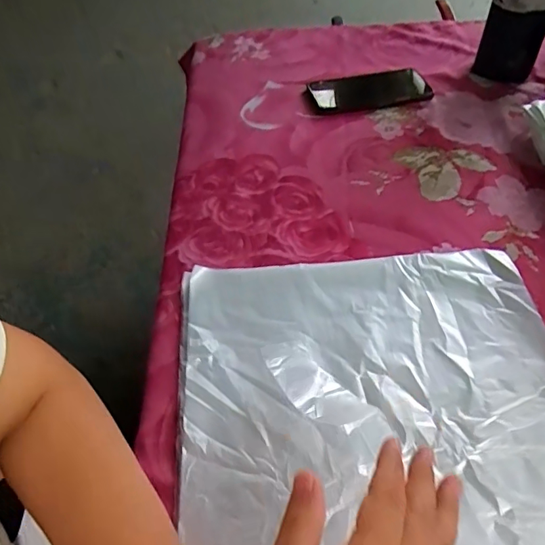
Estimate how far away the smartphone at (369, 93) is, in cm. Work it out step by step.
Edges: (312, 101), (428, 84)
Physical size across the line of sight ≈ 16.0 cm
Size in the image = √((428 − 312)² + (101 − 84)²) = 117 px
Focal length ≈ 490 px
Depth = focal length × physical size / size in the image = 490 × 16.0 / 117 = 67.0 cm
